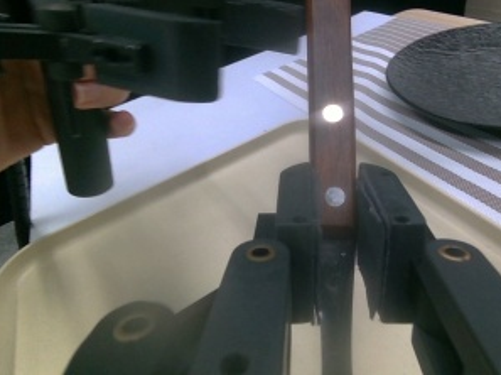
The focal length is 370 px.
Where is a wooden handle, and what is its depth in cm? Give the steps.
Position in the image: (333, 142)
Edge pixels: (308, 103), (352, 102)
Span in pixels = √((352 - 308)² + (103 - 102)²) = 44 px
True span ≈ 1.1 cm
Distance = focal length · true span / span in pixels = 370 · 1.1 / 44 = 9.3 cm
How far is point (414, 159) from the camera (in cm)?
27.7
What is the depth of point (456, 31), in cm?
40.0
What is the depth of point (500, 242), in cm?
20.0
